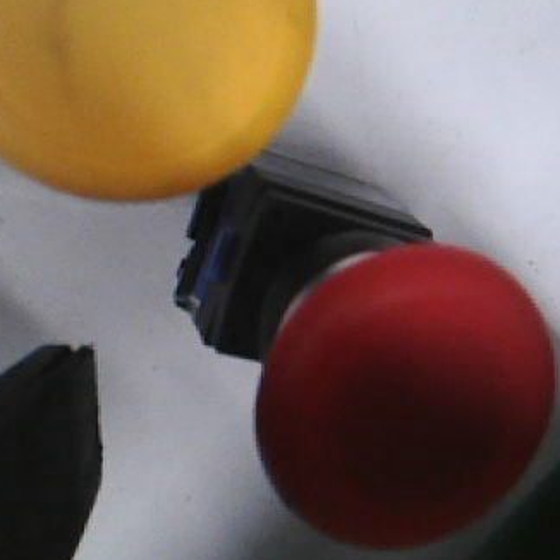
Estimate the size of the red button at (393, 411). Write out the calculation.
True span ≈ 3.8 cm
Opposite edges: (307, 519), (505, 272)
Span in pixels = √((505 − 307)² + (519 − 272)²) = 317 px
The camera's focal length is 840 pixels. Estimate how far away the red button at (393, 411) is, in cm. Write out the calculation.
Distance from the camera = focal length × true span / span in pixels = 840 × 3.8 / 317 = 10.1 cm
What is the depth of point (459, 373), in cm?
10.1
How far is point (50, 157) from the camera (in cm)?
8.2
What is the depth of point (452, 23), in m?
0.172
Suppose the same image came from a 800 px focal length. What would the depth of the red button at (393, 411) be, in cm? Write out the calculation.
Distance from the camera = focal length × true span / span in pixels = 800 × 3.8 / 317 = 9.6 cm
